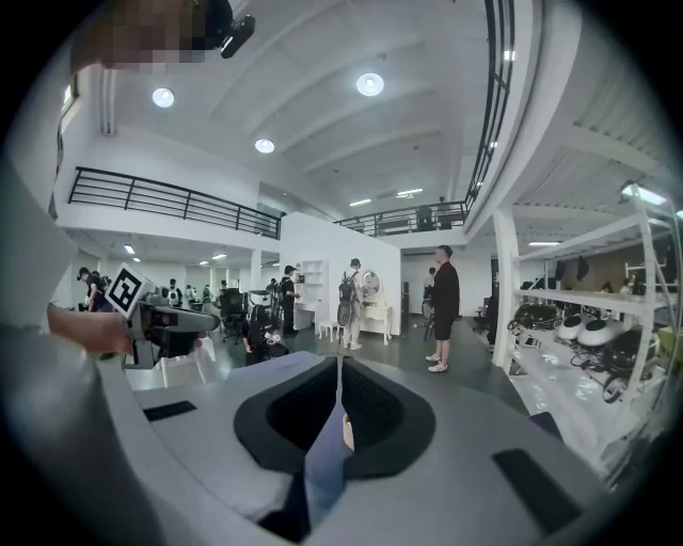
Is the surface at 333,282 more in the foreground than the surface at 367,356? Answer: No.
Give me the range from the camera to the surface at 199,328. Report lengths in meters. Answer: It's about 0.2 metres away.
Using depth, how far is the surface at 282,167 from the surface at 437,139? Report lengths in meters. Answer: Estimated: 5.6 metres.
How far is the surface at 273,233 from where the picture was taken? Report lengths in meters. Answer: The depth is 5.4 metres.
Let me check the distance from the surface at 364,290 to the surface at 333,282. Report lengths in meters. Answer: Straight line: 0.8 metres.
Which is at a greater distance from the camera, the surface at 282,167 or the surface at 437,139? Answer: The surface at 282,167 is deeper.
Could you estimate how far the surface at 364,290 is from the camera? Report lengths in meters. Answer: Around 3.7 metres.
